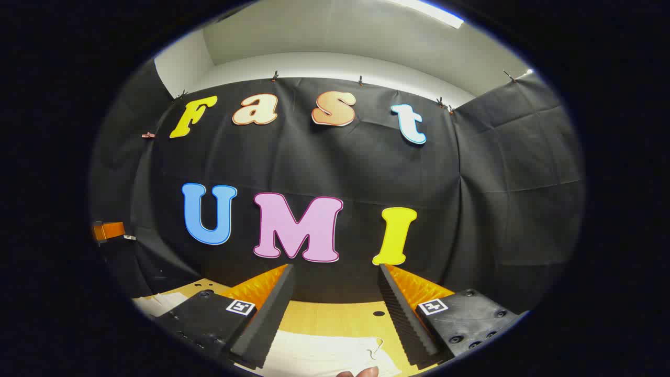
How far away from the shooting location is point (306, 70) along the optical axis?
0.694 meters

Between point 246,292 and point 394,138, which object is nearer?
point 246,292

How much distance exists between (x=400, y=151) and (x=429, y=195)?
0.868 feet

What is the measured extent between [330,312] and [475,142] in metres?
1.232

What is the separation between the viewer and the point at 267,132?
0.602m

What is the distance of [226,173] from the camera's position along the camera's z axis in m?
0.573

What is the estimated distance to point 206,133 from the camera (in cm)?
56.0

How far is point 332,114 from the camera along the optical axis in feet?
2.095

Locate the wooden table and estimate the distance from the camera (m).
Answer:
(335, 316), 0.546 m

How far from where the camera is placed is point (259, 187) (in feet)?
1.941

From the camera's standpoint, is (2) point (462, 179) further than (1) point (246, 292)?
Yes

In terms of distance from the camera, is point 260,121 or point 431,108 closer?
point 260,121

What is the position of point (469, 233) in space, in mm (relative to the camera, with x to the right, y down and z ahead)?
(683, 233, 640)

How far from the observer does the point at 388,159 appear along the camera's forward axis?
0.656 m

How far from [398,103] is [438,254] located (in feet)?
2.930

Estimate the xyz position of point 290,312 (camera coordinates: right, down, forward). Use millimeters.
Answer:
(-200, 596, 543)

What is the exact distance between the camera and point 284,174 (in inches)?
23.73

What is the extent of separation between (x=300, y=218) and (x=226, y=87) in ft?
2.871
